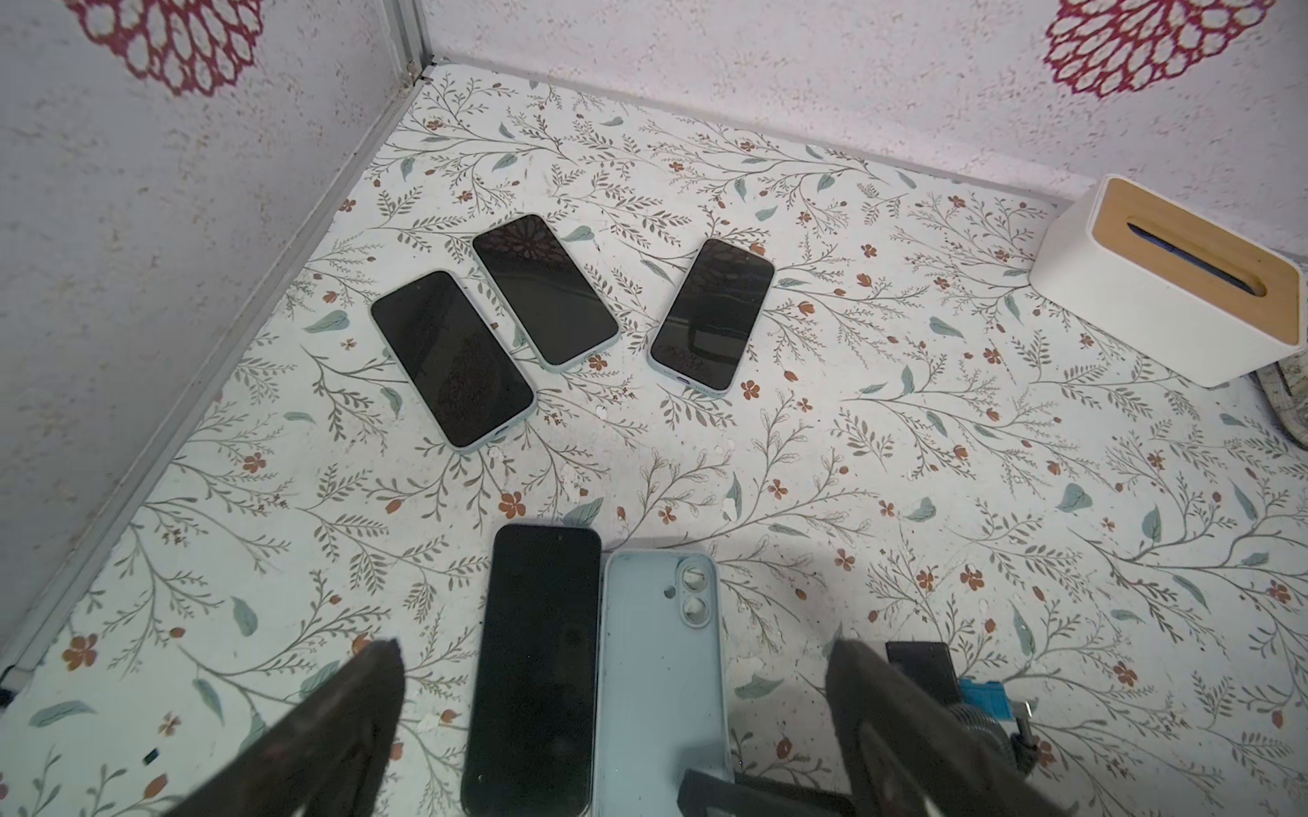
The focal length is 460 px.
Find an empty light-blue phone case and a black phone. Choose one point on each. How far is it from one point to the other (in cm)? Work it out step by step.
Empty light-blue phone case: at (661, 673), depth ≈ 28.5 cm
Black phone: at (530, 673), depth ≈ 27.2 cm
Difference across the image ≈ 7.9 cm
Depth difference = 28.5 - 27.2 = 1.3 cm
Total distance = sqrt(difference across the image^2 + depth difference^2) = sqrt(7.9^2 + 1.3^2) = 8.0 cm
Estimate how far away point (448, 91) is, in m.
0.513
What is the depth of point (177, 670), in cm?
26.3
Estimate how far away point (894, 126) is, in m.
0.540
